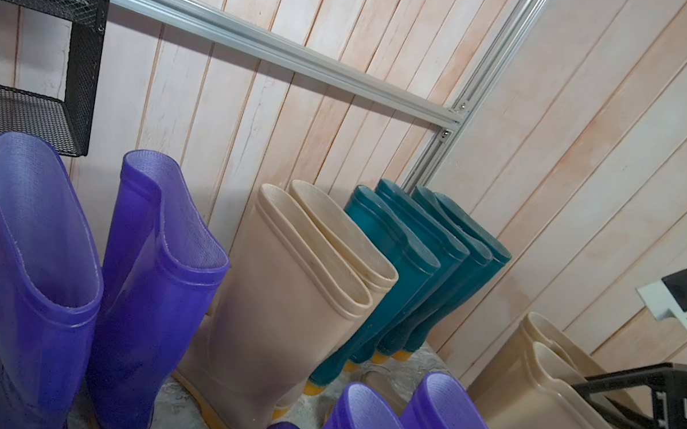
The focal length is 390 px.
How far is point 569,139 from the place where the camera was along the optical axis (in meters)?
0.76

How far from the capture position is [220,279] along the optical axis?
270 mm

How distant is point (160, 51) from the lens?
1.491 ft

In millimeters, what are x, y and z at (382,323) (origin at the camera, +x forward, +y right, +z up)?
(497, 46, -132)

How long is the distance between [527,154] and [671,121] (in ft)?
0.65

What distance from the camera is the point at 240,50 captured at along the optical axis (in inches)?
18.72

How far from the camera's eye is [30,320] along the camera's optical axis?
0.19 meters

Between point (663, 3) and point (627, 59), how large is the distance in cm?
8.1

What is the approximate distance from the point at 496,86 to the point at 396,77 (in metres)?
0.24

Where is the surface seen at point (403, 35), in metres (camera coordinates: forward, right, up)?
(0.682, 0.095, 0.280)

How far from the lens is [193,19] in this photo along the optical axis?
42.4 cm

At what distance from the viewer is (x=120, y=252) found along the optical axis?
1.056ft

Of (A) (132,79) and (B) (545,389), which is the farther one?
(A) (132,79)

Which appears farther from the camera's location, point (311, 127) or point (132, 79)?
point (311, 127)

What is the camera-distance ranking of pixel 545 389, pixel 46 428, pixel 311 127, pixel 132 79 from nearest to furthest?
1. pixel 46 428
2. pixel 545 389
3. pixel 132 79
4. pixel 311 127

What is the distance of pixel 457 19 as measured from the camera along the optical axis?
73.7 centimetres

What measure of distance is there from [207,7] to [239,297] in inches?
12.18

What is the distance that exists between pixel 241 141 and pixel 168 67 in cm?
15.7

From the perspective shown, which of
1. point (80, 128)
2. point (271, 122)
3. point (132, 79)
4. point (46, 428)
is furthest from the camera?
point (271, 122)

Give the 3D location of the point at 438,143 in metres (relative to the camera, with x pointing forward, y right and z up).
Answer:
(0.891, 0.200, 0.143)

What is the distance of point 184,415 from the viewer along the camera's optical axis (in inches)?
17.11

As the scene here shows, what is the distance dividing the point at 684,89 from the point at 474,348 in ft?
1.76

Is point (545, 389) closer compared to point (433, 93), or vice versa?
point (545, 389)
